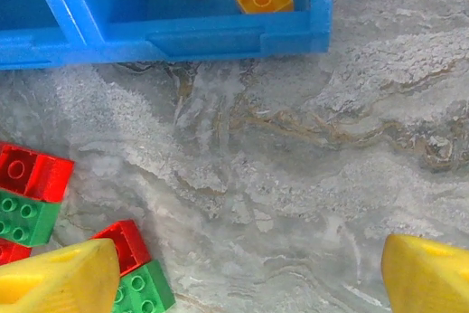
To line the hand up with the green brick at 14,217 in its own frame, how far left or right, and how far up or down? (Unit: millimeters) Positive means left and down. (+165, +95)
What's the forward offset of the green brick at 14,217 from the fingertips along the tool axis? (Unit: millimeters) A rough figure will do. 125
